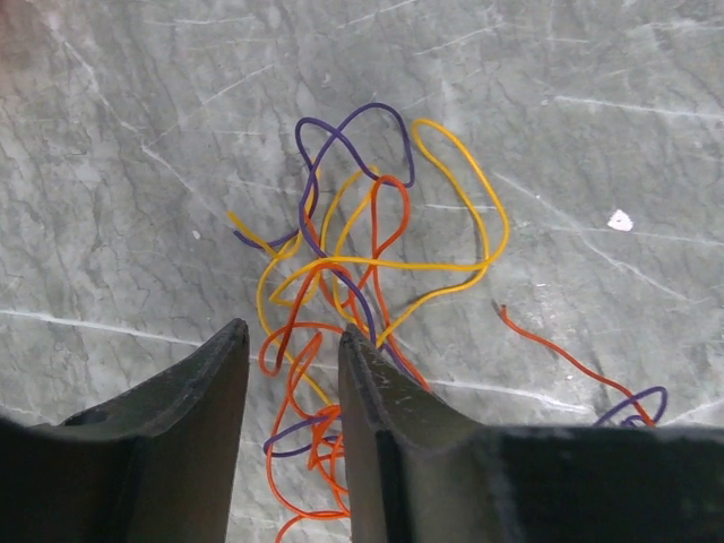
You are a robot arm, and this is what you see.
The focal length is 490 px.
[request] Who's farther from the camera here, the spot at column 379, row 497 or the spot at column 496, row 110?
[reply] the spot at column 496, row 110
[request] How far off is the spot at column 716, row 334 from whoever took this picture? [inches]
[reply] approx. 8.6 inches
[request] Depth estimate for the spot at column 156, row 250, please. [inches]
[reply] approx. 8.4 inches
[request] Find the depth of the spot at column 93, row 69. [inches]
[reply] approx. 8.3 inches
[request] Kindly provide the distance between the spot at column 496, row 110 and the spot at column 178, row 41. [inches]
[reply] approx. 5.6 inches
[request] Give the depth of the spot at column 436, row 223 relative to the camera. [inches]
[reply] approx. 8.4 inches
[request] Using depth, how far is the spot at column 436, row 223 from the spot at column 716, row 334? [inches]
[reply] approx. 4.9 inches
